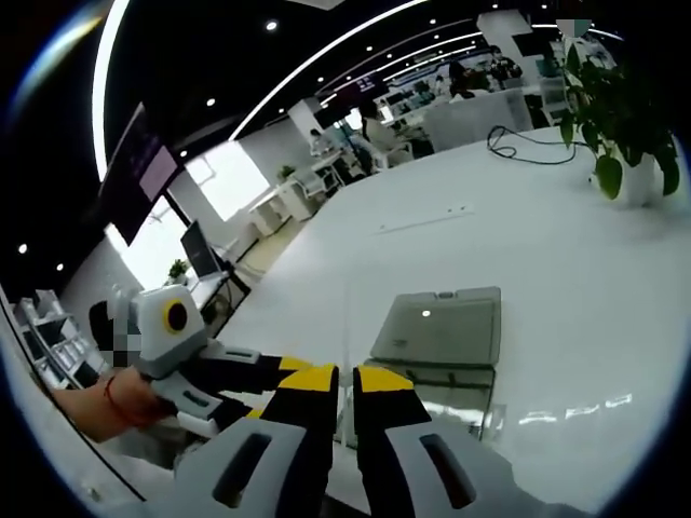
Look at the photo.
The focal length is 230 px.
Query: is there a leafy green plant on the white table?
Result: yes, there is
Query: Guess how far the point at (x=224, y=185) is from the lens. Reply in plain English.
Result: Looks like 4.55 metres.
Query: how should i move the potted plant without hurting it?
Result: lift it by the pot, not the leaves
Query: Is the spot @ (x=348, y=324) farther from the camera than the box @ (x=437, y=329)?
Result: yes
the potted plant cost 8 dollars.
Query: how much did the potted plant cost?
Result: 8 dollars
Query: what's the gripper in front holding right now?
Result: nothing that i can clearly see
